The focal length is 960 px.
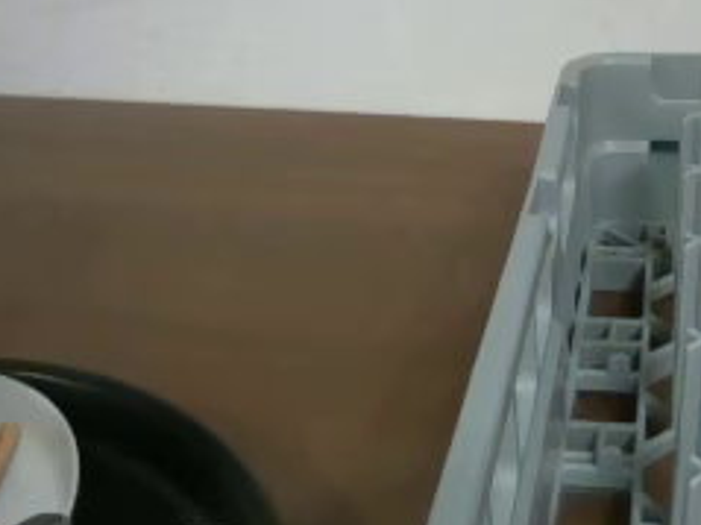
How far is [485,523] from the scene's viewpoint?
209 millimetres

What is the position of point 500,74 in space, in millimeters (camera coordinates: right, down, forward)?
(100, -125, 625)

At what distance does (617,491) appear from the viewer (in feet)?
1.062

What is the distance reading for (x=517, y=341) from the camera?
0.821 feet

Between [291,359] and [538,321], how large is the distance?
175 mm

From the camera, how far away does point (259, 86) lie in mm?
696

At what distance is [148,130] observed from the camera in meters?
0.692

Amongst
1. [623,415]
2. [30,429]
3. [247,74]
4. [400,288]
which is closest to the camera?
[623,415]

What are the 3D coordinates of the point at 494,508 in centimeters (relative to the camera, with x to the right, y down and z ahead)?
(3.3, 5.6, 21.8)

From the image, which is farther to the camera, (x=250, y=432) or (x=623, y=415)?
(x=250, y=432)

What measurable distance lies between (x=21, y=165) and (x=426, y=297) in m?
0.320

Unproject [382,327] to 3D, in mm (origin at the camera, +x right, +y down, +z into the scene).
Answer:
(17, 30, 449)

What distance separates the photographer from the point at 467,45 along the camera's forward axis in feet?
2.042

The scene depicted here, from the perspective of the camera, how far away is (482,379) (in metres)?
0.238

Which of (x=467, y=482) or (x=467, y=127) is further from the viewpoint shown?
(x=467, y=127)

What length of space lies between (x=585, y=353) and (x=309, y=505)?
0.121m

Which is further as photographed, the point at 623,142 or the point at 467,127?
the point at 467,127

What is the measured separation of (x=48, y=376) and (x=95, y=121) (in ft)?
1.108

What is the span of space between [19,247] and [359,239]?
0.609 ft

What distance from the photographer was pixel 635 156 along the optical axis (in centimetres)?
44.9

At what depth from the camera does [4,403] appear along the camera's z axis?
1.294 feet

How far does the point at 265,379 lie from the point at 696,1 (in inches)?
13.71

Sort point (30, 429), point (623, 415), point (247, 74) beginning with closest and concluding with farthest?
point (623, 415) < point (30, 429) < point (247, 74)
